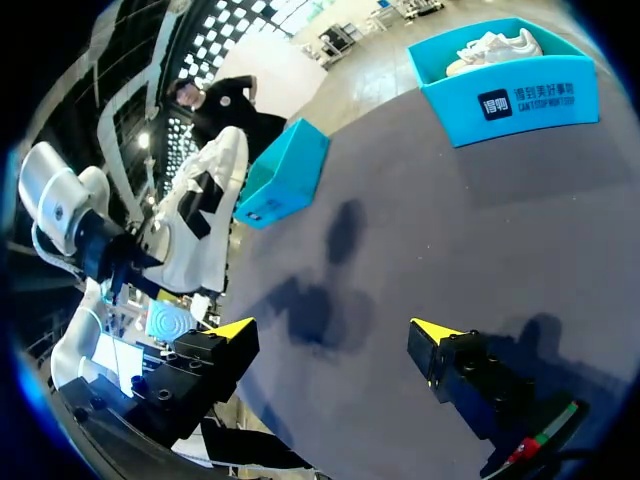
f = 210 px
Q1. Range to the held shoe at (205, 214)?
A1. 24.5 cm

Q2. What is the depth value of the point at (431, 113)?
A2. 39.4 cm

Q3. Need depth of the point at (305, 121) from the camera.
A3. 63.9 cm

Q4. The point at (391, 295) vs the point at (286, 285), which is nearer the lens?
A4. The point at (391, 295)

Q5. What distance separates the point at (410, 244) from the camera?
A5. 32.6 cm

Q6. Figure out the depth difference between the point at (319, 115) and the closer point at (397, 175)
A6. 322.4 cm

